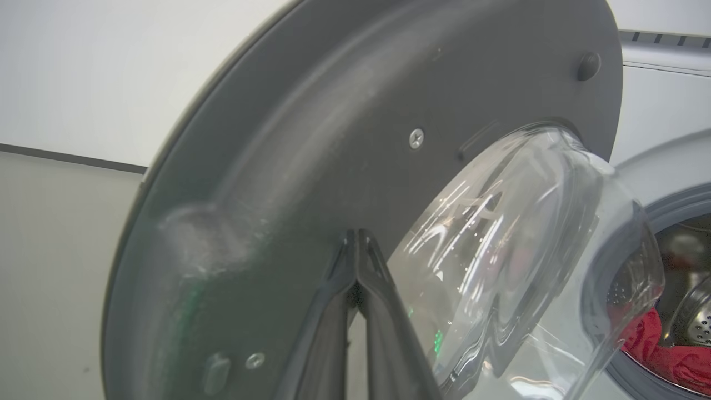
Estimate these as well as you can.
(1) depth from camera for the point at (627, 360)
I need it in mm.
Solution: roughly 392 millimetres
